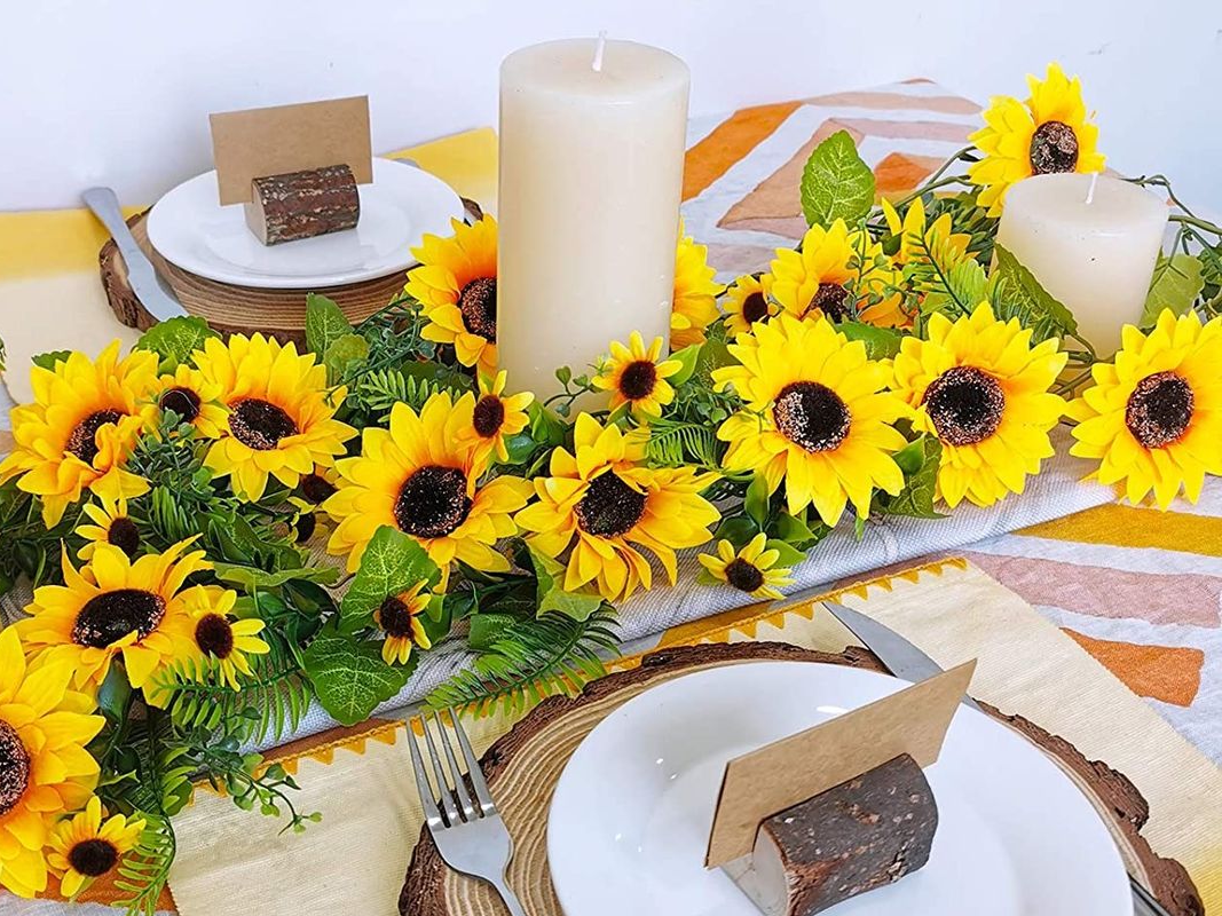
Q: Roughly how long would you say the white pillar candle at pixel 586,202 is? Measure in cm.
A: 14.3cm
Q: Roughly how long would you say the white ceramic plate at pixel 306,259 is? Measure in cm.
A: 16.9cm
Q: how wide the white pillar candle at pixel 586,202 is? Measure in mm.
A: 73mm
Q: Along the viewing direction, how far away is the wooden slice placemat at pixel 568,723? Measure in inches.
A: 31.7in
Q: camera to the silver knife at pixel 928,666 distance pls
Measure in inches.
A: 32.8in
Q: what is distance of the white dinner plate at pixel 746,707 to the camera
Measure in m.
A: 0.779m
